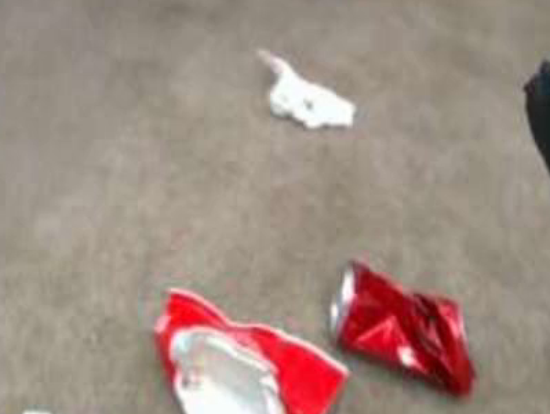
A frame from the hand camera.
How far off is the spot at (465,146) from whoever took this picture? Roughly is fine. 809 millimetres
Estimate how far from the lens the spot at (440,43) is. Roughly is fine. 949 millimetres
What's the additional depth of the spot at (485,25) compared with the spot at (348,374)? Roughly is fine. 418 millimetres
